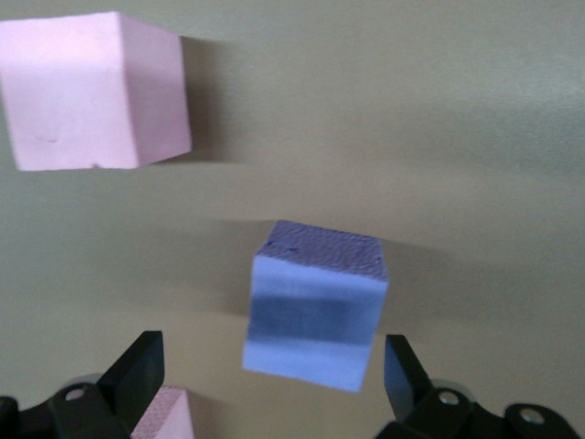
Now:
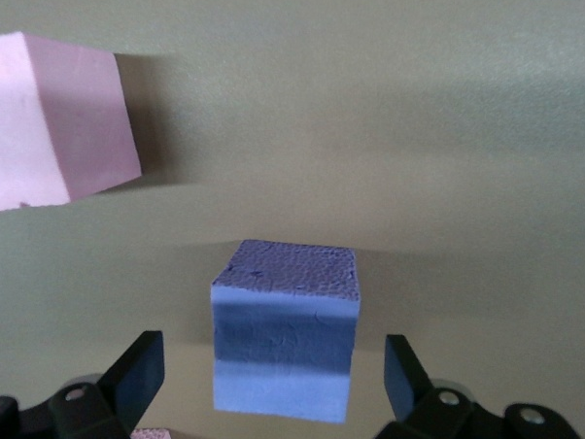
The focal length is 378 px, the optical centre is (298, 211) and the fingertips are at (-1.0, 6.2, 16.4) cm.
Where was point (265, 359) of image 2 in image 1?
[295, 328]
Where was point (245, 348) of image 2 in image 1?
[278, 315]
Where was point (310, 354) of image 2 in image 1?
[337, 326]
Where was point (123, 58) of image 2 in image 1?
[187, 41]
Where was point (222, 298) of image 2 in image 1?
[263, 268]
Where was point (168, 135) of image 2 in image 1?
[220, 116]
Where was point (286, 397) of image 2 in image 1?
[309, 364]
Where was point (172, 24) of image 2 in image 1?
[237, 14]
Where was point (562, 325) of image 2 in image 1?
[566, 330]
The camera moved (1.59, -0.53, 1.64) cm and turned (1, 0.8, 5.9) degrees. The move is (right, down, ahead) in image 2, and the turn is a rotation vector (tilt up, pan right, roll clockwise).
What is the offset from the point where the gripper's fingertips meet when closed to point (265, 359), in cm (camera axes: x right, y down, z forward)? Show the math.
In image 1: (295, 328)
Lens distortion: small
Without the rotation = (295, 328) rotated by (-1, -0.8, -5.9) degrees = (302, 335)
Shift in x = 302 − 265 = 37 px
Pixels from centre = 302 − 298 = 4 px
Depth = (focal length × move right − pixels from centre × move ahead) / shift = (378 × 1.59 − 4 × 1.64) / 37 = (601.02 − 6.56) / 37 = 594.46 / 37 = 16.1 cm
Right of the camera = (x − centre x) × depth / focal length = (265 − 298) × 16.1 / 378 = -1.4 cm
Down from the camera = (y − centre y) × depth / focal length = (359 − 211) × 16.1 / 378 = 6.3 cm
From the fingertips = (right, down, depth) − fingertips = (-1.4, 6.3, 16.1) − (-1.0, 6.2, 16.4) = (-0.4, 0.1, -0.3) cm
Would closing now pinch that exact spot? yes
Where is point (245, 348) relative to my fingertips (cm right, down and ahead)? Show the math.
In image 1: (278, 315)
Lens distortion: small
Without the rotation = (278, 315) rotated by (-1, -0.8, -5.9) degrees = (284, 324)
Shift in x = 284 − 245 = 39 px
Pixels from centre = 284 − 298 = -14 px
Depth = (focal length × move right − pixels from centre × move ahead) / shift = (378 × 1.59 − (-14) × 1.64) / 39 = (601.02 − (-22.96)) / 39 = 623.98 / 39 = 16.0 cm
Right of the camera = (x − centre x) × depth / focal length = (245 − 298) × 16.0 / 378 = -2.2 cm
Down from the camera = (y − centre y) × depth / focal length = (348 − 211) × 16.0 / 378 = 5.8 cm
From the fingertips = (right, down, depth) − fingertips = (-2.2, 5.8, 16.0) − (-1.0, 6.2, 16.4) = (-1.2, -0.4, -0.4) cm
Would closing now pinch that exact spot? yes
